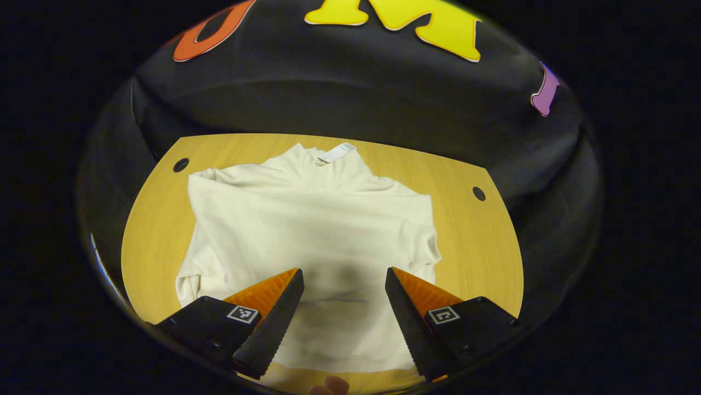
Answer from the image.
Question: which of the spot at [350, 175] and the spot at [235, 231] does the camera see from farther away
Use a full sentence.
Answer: Comparing the spot at [235, 231] and the spot at [350, 175], the more distant object is the spot at [350, 175].

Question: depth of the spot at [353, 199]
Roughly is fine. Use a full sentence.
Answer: The camera's distance to the spot at [353, 199] comes out to 363 millimetres.

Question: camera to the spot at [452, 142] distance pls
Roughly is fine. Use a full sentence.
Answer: The camera sees the spot at [452, 142] at a depth of 376 millimetres.

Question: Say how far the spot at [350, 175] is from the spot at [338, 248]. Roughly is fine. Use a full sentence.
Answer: The direct distance between the spot at [350, 175] and the spot at [338, 248] works out to 191 millimetres.

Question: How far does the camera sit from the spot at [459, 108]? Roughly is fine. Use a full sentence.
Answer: The spot at [459, 108] lies at roughly 282 millimetres from the camera.

